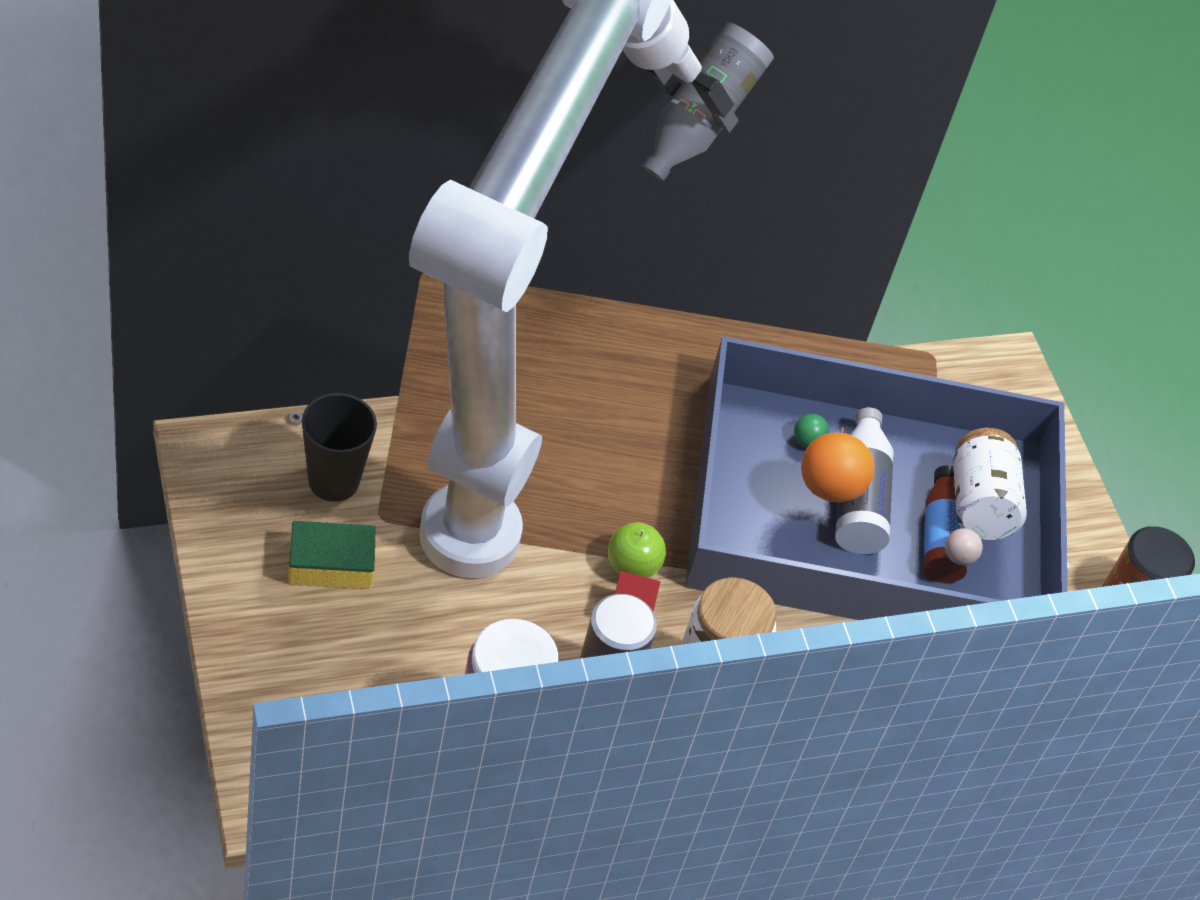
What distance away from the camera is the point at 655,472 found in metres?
2.440

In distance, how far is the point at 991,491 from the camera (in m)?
2.336

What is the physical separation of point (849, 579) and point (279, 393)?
97.4 cm

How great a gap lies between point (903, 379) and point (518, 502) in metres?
0.468

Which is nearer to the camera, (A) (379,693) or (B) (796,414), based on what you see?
(A) (379,693)

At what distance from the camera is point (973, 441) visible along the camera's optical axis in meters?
2.406

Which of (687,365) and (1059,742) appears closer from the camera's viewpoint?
(1059,742)

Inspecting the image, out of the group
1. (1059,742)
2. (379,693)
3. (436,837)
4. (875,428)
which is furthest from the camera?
(875,428)

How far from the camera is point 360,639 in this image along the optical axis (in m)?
2.249

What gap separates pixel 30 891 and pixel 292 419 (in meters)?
0.787

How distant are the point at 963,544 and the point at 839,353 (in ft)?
1.154

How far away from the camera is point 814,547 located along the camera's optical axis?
7.894ft

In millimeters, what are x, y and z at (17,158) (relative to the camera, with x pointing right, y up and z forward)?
(-937, 469, 3509)

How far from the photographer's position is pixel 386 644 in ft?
7.383

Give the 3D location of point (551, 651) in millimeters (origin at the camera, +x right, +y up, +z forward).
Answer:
(-47, -194, 2099)

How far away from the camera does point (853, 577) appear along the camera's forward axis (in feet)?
7.546

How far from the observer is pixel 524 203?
6.112 feet

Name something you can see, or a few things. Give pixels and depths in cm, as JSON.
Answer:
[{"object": "bottle", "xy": [941, 528], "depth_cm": 239.2}]
